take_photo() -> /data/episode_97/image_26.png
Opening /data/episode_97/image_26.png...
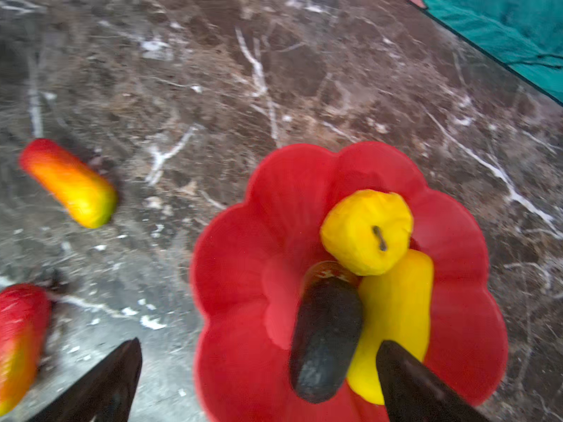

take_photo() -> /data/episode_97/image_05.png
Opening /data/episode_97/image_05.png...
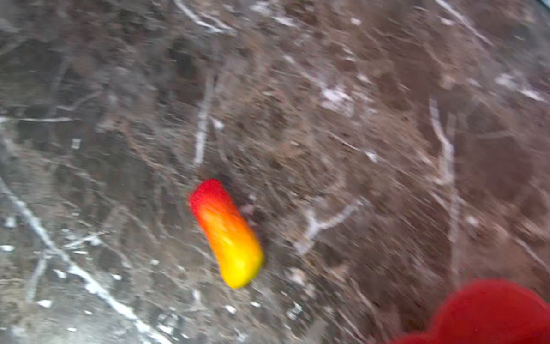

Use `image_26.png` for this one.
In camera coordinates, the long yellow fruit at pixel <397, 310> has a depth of 19.4 centimetres.
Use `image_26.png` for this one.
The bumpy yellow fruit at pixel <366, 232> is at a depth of 18.8 centimetres.
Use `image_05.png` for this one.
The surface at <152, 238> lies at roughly 24.9 centimetres from the camera.
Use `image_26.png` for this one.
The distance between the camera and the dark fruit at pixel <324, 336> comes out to 18.2 centimetres.
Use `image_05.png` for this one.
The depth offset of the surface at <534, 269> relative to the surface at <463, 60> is -6.1 centimetres.
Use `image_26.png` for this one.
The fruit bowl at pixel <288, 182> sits 21.7 centimetres from the camera.
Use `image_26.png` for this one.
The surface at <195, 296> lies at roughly 16.3 centimetres from the camera.
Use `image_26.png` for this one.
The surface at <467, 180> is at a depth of 29.5 centimetres.
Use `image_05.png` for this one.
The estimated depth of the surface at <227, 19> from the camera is 32.1 centimetres.
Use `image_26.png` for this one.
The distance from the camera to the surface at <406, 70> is 30.7 centimetres.
